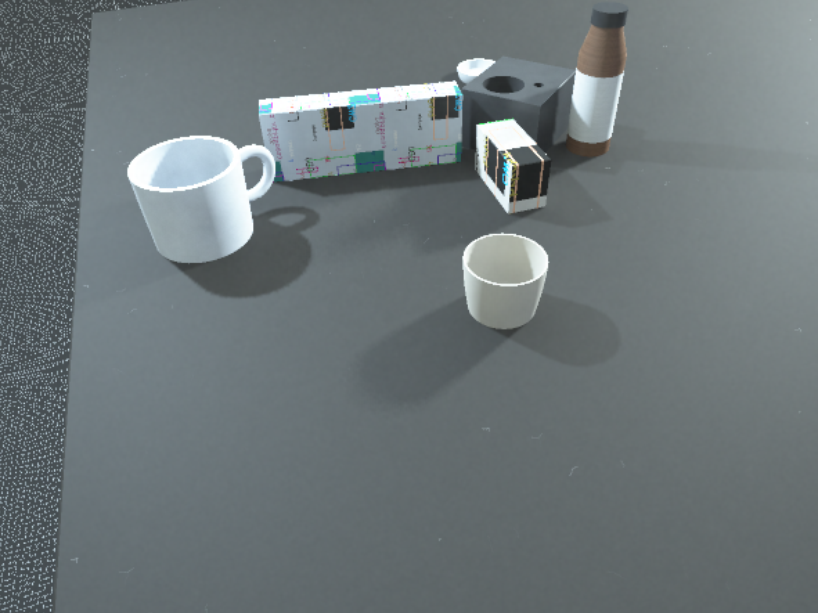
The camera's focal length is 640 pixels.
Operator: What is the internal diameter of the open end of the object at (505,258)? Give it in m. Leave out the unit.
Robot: 0.06
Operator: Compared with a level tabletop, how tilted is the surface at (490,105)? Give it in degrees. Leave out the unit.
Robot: 90
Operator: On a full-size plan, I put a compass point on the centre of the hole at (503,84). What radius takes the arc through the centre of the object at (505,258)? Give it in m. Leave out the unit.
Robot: 0.25
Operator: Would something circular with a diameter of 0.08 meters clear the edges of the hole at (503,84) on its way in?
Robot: No.
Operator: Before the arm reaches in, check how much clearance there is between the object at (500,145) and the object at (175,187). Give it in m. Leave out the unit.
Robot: 0.19
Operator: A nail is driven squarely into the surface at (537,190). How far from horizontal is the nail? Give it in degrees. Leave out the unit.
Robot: 0
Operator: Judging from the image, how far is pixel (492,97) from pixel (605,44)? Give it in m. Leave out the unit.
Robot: 0.11
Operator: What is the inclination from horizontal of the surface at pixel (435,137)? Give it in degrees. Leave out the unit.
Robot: 90
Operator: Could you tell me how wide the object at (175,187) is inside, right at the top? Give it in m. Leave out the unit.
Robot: 0.08
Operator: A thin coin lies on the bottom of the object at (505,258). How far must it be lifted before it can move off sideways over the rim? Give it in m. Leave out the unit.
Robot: 0.04
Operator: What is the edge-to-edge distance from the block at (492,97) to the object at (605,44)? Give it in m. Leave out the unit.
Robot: 0.01
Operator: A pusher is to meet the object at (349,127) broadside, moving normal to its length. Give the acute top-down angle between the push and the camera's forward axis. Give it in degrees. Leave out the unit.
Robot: 9
